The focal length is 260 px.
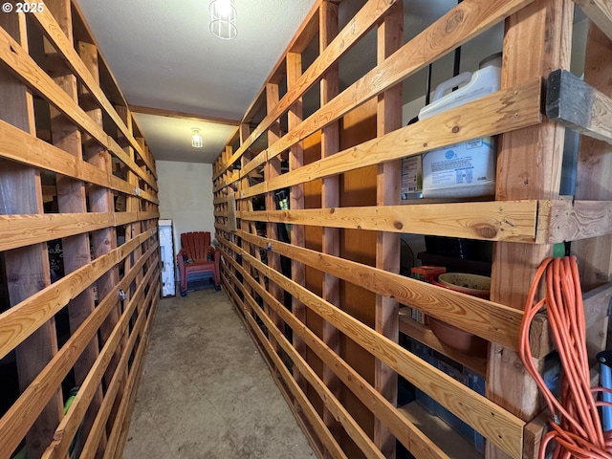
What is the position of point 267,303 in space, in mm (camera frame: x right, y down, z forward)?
(-358, 685, 2385)

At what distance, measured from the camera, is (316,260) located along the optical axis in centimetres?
146

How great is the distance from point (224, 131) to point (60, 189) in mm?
2569

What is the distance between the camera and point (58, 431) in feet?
3.06

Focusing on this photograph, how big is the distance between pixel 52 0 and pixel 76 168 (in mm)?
773

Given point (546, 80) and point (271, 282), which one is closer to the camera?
point (546, 80)

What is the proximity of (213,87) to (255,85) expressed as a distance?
371mm

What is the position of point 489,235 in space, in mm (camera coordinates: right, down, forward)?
(458, 16, 645)

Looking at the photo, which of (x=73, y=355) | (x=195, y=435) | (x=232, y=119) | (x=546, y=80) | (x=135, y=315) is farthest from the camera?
(x=232, y=119)

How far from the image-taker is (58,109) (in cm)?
102

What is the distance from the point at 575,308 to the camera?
0.55 metres

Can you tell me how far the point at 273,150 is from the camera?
2041mm

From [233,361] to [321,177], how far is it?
7.18 feet

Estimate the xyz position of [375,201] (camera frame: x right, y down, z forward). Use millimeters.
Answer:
(324, -132, 1204)

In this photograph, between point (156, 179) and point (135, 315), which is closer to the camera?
point (135, 315)

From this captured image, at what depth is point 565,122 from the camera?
1.82 ft

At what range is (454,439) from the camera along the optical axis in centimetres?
100

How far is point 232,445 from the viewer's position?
1.69m

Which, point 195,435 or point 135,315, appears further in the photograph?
point 135,315

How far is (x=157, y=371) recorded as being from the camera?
247 centimetres

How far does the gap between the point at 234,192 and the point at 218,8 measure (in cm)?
254

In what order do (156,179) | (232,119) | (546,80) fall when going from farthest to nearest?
1. (156,179)
2. (232,119)
3. (546,80)

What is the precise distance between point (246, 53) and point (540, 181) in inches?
73.2
